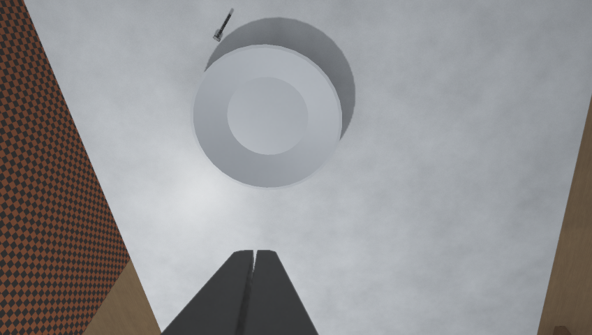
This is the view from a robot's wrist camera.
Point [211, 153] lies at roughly 36.8 cm from the camera.
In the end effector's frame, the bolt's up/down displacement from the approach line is 2.7 cm up.
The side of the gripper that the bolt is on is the left.
